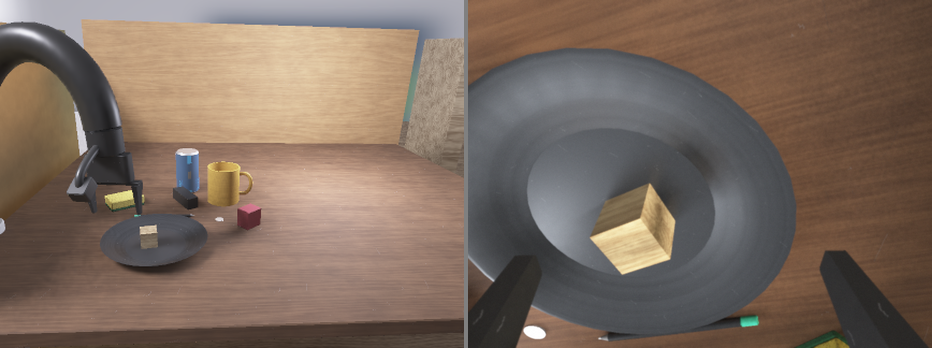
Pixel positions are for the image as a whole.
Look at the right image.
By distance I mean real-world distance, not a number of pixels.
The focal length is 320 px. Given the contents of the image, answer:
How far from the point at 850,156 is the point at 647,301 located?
0.181 metres

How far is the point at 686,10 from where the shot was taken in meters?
0.151

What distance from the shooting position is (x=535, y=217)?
8.56 inches

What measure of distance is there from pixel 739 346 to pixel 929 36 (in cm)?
28.0

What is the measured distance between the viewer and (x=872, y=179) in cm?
20.0

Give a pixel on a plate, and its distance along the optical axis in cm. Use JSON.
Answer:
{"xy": [596, 147], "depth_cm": 18.7}

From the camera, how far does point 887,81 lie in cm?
16.8

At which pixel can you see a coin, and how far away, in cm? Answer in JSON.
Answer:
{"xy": [535, 332], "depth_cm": 29.8}

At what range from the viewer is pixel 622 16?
6.02 inches

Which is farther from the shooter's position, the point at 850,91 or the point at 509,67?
the point at 850,91

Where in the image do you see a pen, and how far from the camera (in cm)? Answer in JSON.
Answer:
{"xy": [714, 325], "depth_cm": 27.6}

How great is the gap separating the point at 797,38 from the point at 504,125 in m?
0.160

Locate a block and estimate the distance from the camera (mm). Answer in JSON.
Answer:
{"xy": [635, 230], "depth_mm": 176}

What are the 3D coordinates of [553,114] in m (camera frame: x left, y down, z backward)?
(0.080, -0.033, -0.170)

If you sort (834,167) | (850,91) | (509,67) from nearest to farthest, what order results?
1. (509,67)
2. (850,91)
3. (834,167)

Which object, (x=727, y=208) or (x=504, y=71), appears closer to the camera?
(x=504, y=71)

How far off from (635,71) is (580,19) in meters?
0.041

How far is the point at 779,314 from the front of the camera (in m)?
0.276

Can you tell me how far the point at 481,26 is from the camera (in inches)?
6.12

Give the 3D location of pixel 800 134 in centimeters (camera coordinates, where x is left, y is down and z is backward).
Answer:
(-5.7, -2.2, -18.5)

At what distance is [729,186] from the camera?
19.5 cm
